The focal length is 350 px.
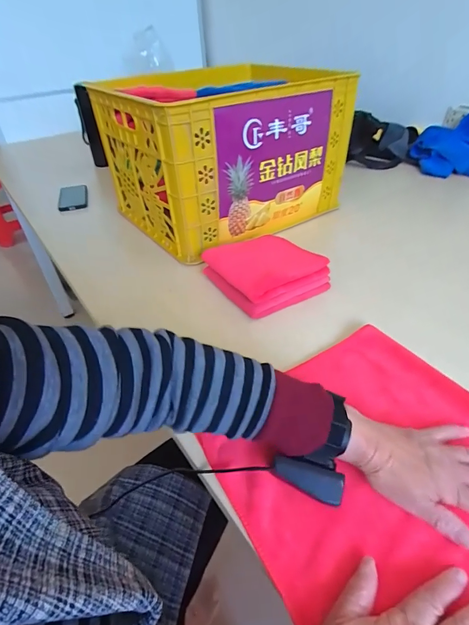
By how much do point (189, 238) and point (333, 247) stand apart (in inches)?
30.88

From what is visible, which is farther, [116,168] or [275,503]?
[116,168]

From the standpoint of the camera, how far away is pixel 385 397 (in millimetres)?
441

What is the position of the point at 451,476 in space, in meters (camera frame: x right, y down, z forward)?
(0.209, 0.158, 0.340)

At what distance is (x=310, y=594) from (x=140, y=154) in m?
0.73

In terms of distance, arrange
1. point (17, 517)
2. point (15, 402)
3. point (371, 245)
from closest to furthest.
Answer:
1. point (17, 517)
2. point (15, 402)
3. point (371, 245)

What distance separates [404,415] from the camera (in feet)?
1.38

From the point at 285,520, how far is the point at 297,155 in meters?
0.68

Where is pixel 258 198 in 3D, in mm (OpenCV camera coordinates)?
(51, -239, 743)

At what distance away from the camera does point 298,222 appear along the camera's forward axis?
86.5 centimetres

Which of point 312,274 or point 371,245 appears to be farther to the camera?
point 371,245

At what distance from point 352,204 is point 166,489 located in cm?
115.1

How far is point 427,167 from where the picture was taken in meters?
1.17

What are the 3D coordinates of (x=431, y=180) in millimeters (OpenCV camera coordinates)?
(651, -434, 1165)

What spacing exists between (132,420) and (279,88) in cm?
65.3

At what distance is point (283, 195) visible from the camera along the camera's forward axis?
784 millimetres

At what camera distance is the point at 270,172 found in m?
0.72

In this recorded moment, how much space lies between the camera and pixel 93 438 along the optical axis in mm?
278

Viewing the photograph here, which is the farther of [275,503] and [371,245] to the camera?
[371,245]

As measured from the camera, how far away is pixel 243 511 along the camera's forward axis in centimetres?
34.3

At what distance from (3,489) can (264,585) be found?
3.541 ft

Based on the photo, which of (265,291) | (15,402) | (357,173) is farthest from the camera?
(357,173)

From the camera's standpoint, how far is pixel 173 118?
56.4cm
